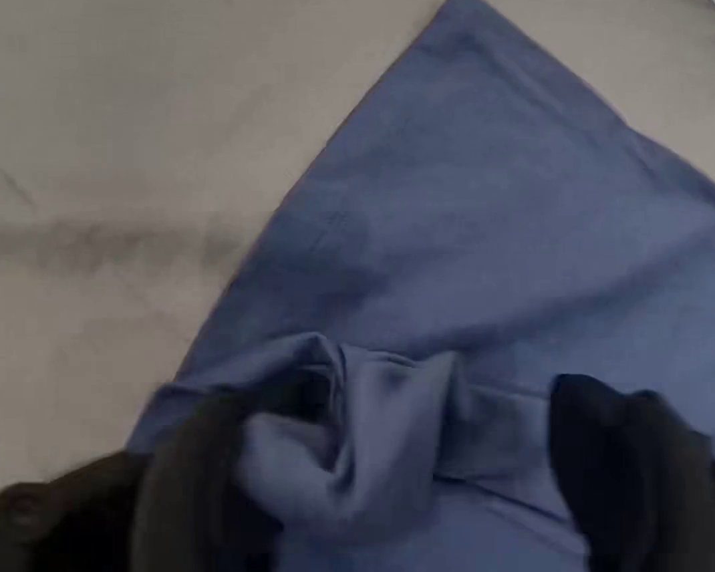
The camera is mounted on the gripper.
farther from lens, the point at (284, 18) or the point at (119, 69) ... the point at (284, 18)
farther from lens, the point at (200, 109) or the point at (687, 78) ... the point at (687, 78)
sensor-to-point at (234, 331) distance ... 107 millimetres
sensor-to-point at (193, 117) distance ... 119 millimetres
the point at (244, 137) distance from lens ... 122 millimetres
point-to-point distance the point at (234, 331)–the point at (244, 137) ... 65 millimetres
